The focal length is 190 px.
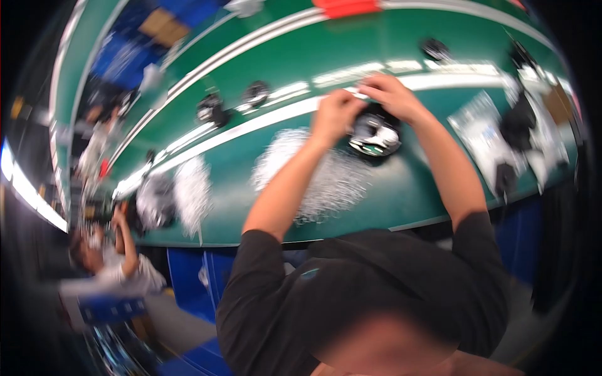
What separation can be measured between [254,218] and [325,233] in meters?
0.188

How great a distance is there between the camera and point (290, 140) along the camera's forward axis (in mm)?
515

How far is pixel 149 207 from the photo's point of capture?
2.208ft

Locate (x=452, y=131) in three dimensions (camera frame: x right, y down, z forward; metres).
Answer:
(0.401, -0.148, 0.355)

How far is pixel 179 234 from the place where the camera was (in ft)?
2.200

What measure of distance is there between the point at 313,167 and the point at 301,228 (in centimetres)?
19.0

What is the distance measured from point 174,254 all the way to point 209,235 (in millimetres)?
604

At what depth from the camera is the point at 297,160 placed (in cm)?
35.7

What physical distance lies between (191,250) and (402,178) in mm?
1068

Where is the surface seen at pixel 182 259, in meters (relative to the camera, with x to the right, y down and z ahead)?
(-0.665, 0.416, 0.935)

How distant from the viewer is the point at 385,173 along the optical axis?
421 millimetres

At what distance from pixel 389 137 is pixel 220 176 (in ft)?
1.703

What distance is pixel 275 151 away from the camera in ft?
1.708

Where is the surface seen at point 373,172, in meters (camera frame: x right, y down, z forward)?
(0.182, -0.040, 0.430)

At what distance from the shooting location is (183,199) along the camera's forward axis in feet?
2.159

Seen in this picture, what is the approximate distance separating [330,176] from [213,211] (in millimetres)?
403

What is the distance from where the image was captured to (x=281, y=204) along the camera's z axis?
35.8 cm

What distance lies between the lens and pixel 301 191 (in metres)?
0.372
